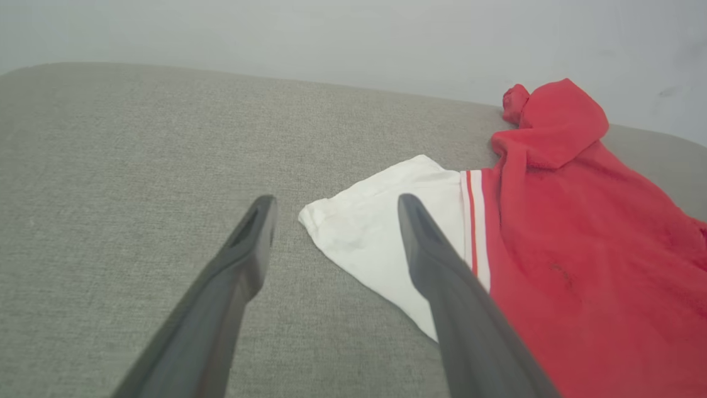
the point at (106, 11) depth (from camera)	44.3cm
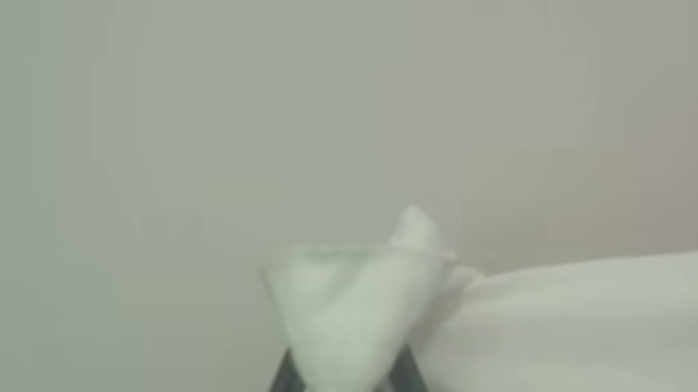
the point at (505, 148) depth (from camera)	27.4cm
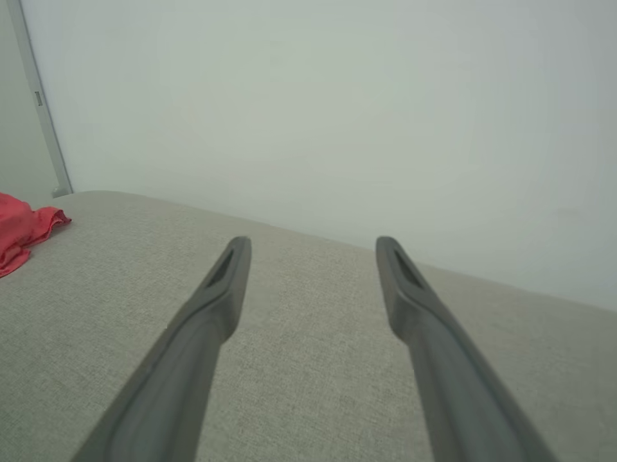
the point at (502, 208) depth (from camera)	52.0cm
